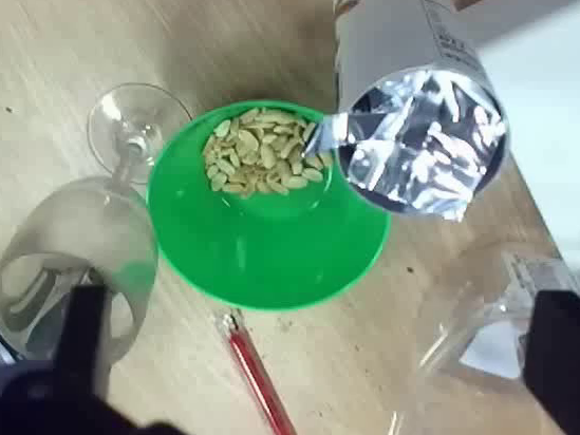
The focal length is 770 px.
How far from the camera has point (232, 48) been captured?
1.716 feet

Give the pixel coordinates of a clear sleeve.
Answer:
(231,322)

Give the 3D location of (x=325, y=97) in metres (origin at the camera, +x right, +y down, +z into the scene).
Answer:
(0.023, -0.082, 0.540)

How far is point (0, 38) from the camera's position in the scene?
52.4cm

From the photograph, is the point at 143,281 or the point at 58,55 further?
the point at 58,55

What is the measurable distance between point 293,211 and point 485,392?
0.232 m

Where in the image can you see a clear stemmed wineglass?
[86, 242]

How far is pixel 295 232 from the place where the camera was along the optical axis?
571 mm

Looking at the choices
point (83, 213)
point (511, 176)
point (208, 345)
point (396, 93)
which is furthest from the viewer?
point (208, 345)

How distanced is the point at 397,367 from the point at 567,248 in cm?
19.5

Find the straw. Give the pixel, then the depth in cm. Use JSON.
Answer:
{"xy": [273, 411], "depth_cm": 68.9}

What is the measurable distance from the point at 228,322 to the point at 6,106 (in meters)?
0.247

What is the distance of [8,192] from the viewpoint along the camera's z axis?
588mm

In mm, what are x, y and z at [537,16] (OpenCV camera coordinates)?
(134, -111, 452)

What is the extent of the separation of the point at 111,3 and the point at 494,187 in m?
0.295

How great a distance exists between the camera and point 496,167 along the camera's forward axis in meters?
0.336

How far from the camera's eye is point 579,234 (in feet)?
1.691

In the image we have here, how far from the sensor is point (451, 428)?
68.4 cm

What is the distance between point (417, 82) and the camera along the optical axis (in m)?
0.323

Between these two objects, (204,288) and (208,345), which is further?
(208,345)
